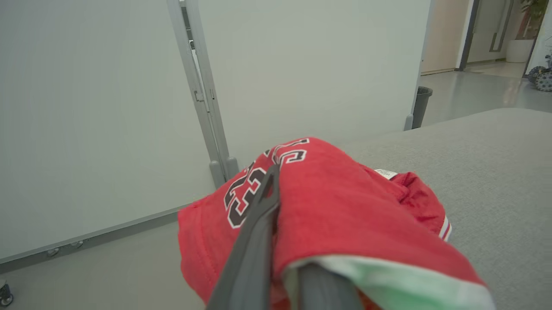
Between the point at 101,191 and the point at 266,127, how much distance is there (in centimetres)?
62.3

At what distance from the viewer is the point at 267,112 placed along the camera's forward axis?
812 millimetres

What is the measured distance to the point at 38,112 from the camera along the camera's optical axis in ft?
1.856

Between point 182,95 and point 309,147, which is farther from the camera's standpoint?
point 182,95

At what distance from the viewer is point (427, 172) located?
1.313 ft

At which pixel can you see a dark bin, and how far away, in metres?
(421,105), 1.166 metres

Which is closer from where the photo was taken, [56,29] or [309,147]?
[309,147]

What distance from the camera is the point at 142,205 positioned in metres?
0.787

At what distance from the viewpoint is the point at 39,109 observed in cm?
56.4

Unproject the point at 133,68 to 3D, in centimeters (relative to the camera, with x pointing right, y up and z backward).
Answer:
(-42.1, 25.6, -61.2)

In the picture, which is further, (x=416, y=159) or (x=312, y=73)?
(x=312, y=73)

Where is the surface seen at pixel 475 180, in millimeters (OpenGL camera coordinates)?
(357, -46, -366)

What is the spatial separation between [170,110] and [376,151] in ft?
2.076

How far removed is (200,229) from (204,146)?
694mm

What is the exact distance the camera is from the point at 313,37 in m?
0.755

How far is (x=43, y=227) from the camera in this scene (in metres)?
0.685

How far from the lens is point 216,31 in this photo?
646 mm

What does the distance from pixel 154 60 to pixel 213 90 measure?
0.619 feet
